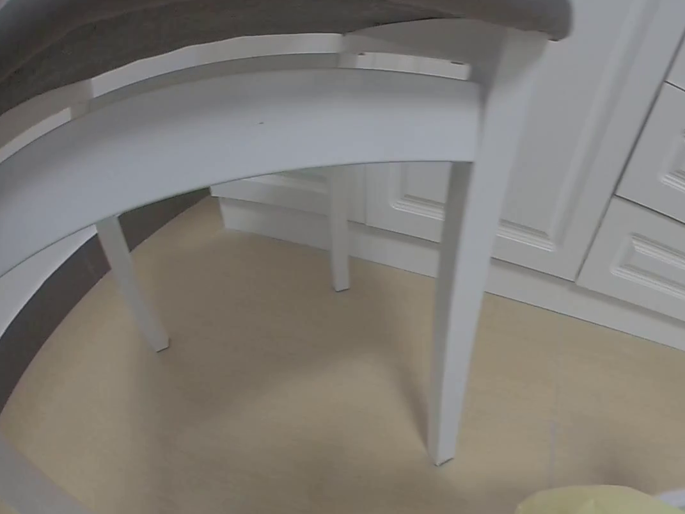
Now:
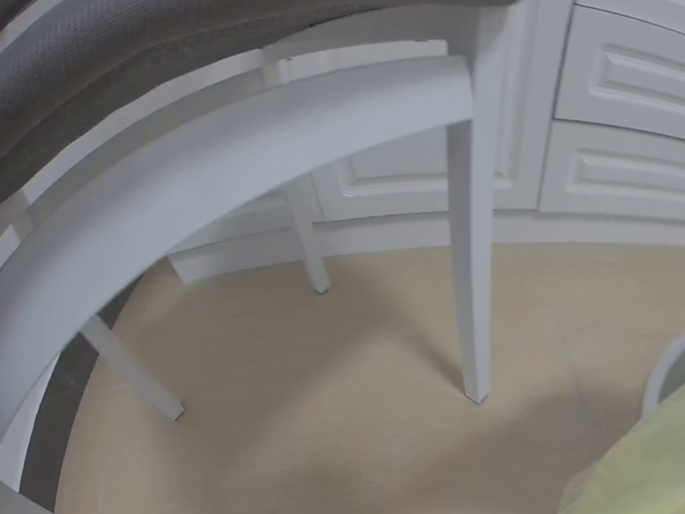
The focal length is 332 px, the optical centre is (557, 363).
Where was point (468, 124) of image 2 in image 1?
[474, 159]
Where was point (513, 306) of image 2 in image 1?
[515, 373]
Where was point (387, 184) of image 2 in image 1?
[434, 210]
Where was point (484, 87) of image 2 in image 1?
[497, 125]
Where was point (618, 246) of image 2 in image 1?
[648, 343]
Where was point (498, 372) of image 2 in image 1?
[470, 437]
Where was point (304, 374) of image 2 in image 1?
[283, 364]
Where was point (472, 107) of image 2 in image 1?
[477, 141]
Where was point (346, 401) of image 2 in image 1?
[309, 408]
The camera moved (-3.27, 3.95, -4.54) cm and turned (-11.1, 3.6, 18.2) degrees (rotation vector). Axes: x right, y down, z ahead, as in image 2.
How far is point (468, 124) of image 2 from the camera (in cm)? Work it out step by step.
Same point in image 1: (474, 159)
Lens distortion: too large to triangulate
Depth by eye ≈ 17.4 cm
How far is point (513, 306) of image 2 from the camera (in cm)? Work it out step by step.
Same point in image 1: (515, 373)
Lens distortion: small
With the camera's turn undone = (515, 373) rotated by (11.1, -3.6, -18.2) degrees = (488, 325)
Parallax in x = 488 − 513 = -25 px
Pixels from centre = 488 − 557 = -69 px
Depth = (focal length × move right − pixels from centre × move ahead) / parallax = (332 × (-3.27) − (-69) × (-4.54)) / (-25) = (-1085.64 − 313.26) / (-25) = -1398.9 / (-25) = 56.0 cm
